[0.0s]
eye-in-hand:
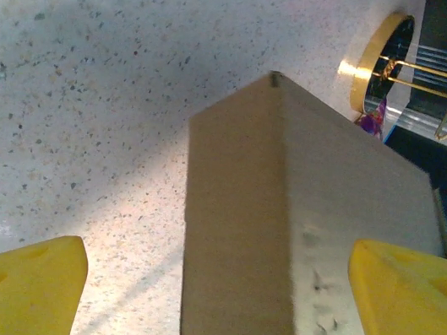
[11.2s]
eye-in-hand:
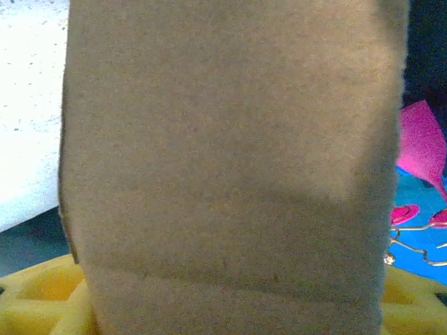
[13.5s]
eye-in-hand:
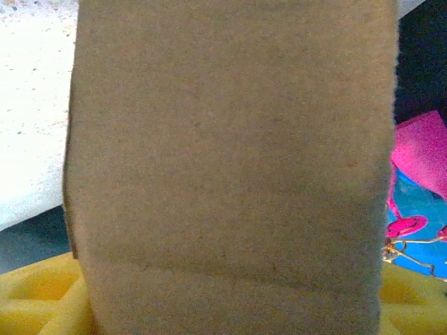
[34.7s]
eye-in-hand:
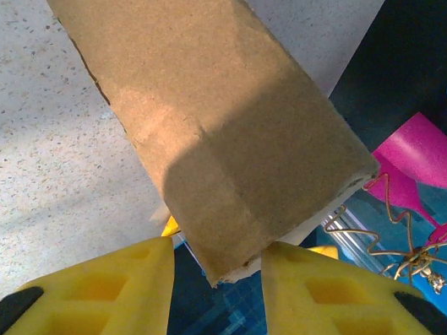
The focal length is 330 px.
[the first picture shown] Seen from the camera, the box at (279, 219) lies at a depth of 11.6 cm.
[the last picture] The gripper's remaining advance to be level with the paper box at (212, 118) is 2.3 cm.
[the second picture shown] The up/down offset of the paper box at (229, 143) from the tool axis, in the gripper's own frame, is 4.7 cm up.
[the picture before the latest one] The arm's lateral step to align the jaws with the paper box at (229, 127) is 0.2 cm right.
